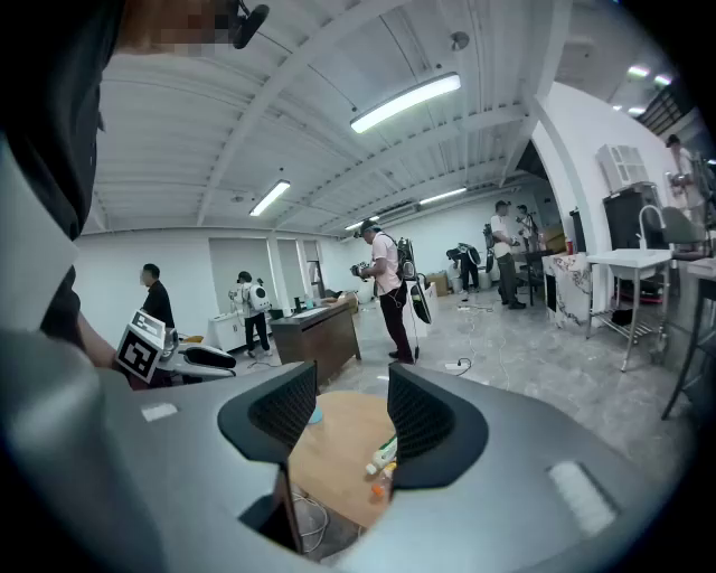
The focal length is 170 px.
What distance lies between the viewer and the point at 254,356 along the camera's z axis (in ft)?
8.701

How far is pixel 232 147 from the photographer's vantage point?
1336 mm

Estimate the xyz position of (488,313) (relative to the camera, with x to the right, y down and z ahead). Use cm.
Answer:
(220.2, 52.3, 232.5)

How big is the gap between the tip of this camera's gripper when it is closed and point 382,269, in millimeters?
1433

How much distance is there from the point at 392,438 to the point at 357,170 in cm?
330.1

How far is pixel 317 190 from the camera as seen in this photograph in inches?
126.38

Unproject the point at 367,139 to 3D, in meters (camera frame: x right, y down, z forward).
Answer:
(0.191, -2.052, 1.998)

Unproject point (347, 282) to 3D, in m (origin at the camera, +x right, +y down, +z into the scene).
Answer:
(-0.238, 0.015, 5.808)

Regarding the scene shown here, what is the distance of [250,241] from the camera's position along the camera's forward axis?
155.21 inches

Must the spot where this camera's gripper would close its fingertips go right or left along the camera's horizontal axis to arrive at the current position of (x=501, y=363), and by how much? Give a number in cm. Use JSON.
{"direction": "right", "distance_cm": 135.4}

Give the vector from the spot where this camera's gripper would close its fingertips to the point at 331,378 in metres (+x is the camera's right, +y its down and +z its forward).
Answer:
(-0.240, 1.008, 1.589)

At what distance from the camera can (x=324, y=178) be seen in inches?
111.86

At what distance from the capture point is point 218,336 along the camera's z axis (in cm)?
260.8

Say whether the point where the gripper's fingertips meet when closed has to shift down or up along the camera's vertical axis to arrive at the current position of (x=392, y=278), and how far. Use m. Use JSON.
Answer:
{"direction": "up", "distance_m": 0.091}

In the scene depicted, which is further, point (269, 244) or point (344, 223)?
point (344, 223)

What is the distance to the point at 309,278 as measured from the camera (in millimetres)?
5239

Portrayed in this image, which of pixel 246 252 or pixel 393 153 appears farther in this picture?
pixel 246 252

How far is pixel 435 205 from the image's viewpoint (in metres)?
4.384

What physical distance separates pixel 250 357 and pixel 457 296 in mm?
4846

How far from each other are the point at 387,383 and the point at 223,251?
4191 millimetres

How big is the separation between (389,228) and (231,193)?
4.467 m

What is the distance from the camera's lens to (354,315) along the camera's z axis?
4.614m

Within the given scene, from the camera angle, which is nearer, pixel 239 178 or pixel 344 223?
pixel 239 178

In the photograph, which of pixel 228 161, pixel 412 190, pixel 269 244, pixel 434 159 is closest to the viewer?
pixel 228 161

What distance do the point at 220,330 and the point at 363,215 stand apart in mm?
4438

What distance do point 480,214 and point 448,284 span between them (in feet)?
7.321

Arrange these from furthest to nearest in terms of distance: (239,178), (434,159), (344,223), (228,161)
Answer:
1. (344,223)
2. (434,159)
3. (239,178)
4. (228,161)
